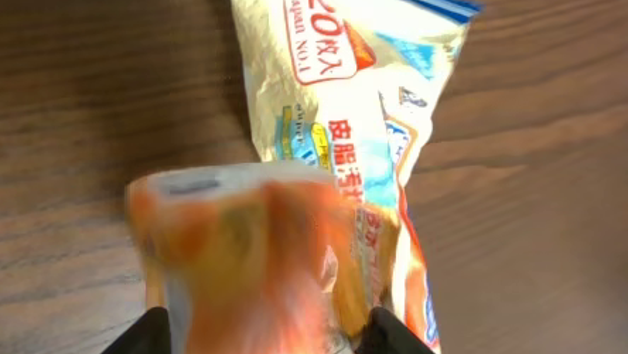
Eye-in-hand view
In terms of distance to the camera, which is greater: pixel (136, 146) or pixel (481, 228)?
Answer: pixel (481, 228)
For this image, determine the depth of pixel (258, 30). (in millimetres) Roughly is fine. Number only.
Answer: 157
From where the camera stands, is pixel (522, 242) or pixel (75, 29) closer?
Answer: pixel (75, 29)
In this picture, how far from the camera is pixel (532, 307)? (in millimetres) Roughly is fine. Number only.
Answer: 288
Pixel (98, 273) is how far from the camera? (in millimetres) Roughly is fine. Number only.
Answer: 182
